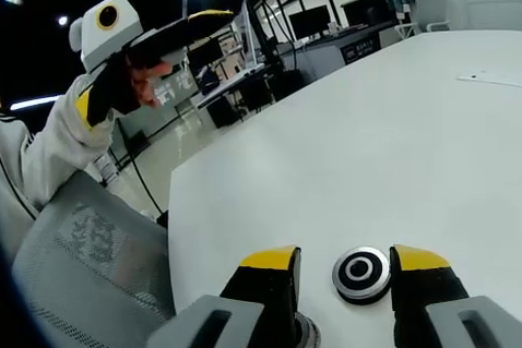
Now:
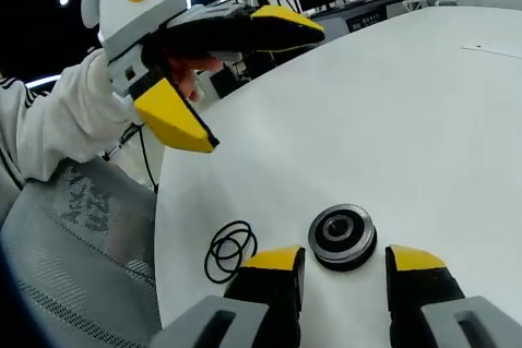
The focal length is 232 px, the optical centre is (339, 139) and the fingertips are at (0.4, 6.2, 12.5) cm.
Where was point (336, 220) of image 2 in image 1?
[358, 262]
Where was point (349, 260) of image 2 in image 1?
[368, 296]
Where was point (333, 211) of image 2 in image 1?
[355, 252]
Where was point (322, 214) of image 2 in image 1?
[345, 255]
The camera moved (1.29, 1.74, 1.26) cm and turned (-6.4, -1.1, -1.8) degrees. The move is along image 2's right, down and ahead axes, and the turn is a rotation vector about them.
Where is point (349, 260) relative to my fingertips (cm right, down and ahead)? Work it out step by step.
Same point in image 1: (368, 296)
Lens distortion: too large to triangulate
Depth: about 11.9 cm
Right of the camera: about 0.6 cm
Down from the camera: about 6.9 cm
Offset = (right, down, depth) - fingertips = (0.6, 6.9, 11.9) - (0.4, 6.2, 12.5) = (0.2, 0.7, -0.6) cm
Between the fingers? yes
